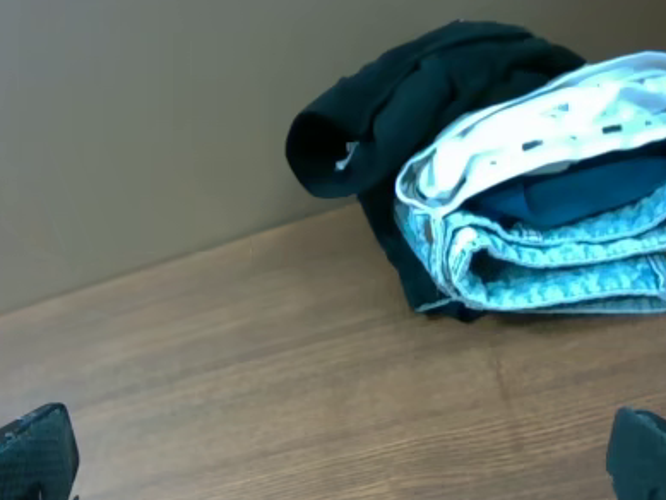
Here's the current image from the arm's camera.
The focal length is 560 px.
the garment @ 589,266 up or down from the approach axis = down
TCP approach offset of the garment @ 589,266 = 237 mm
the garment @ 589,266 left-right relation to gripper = right
